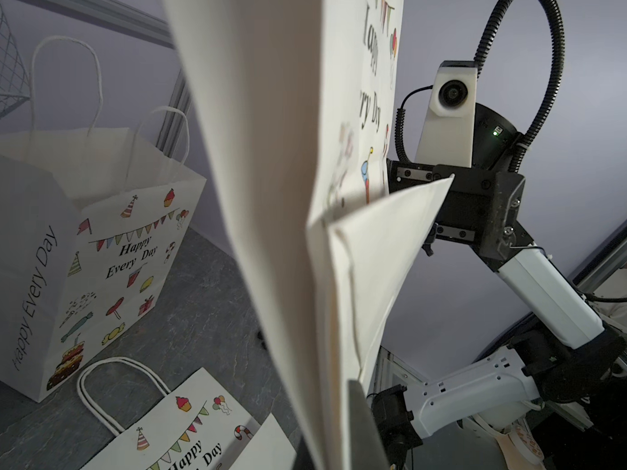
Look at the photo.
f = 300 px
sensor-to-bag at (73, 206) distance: 0.30 meters
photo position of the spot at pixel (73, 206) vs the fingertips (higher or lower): higher
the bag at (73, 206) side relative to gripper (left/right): left
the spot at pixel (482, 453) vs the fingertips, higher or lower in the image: lower
